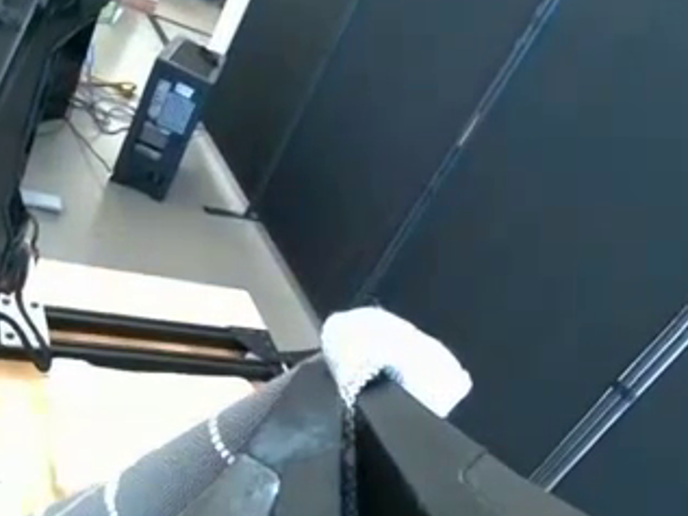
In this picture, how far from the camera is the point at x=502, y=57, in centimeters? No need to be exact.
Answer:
~195 centimeters.
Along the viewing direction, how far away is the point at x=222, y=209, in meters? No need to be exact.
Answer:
~2.65 meters.
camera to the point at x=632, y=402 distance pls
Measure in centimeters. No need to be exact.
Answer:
~156 centimeters.
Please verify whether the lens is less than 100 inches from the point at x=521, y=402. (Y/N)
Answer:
Y.
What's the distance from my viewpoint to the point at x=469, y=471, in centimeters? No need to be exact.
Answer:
~7 centimeters.
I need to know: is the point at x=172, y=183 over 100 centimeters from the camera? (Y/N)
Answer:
Y.
